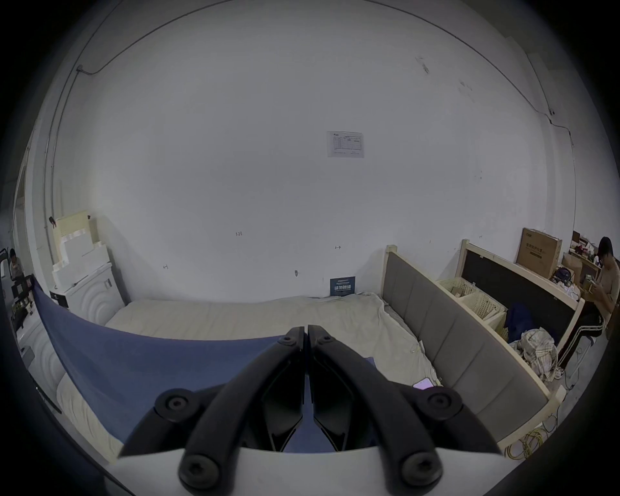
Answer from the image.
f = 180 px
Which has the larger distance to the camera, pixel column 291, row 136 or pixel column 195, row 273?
pixel column 195, row 273
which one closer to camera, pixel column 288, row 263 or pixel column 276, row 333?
pixel column 276, row 333
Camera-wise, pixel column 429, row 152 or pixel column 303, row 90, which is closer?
pixel column 303, row 90
